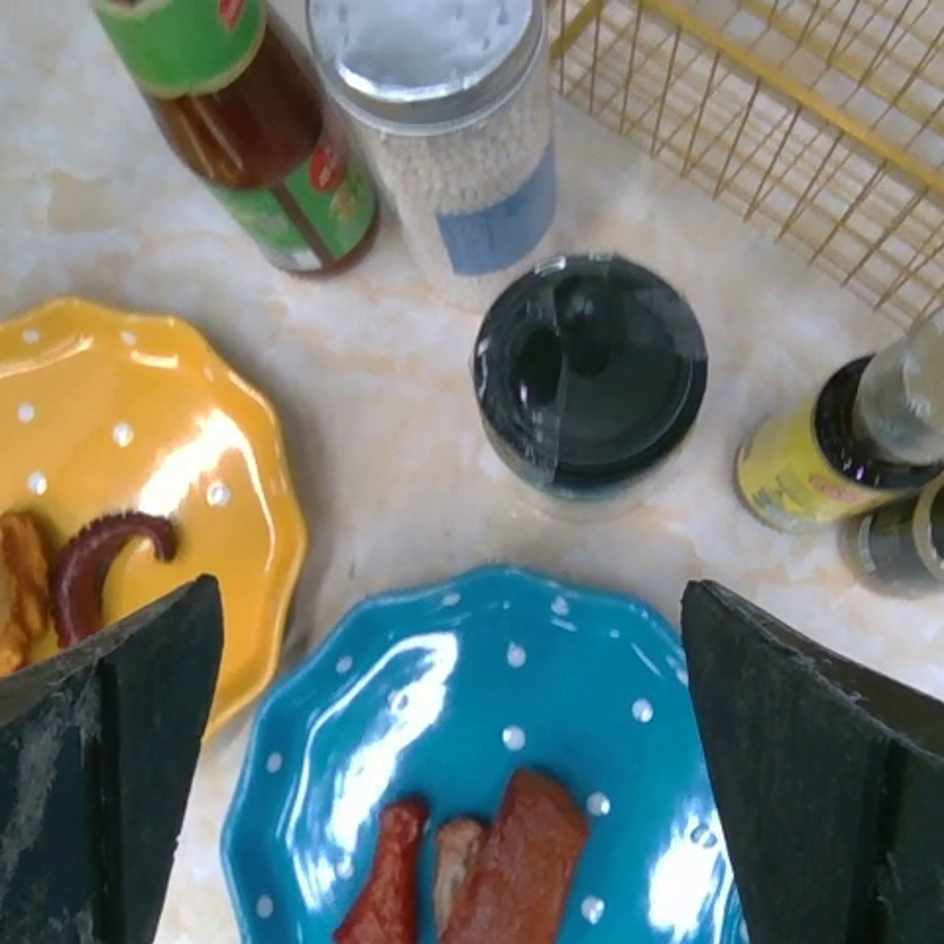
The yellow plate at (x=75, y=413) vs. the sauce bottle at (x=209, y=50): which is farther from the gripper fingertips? the yellow plate
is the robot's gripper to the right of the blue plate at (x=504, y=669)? no
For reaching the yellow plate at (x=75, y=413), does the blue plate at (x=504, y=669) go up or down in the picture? up
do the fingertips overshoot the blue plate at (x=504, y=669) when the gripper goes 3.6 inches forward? yes
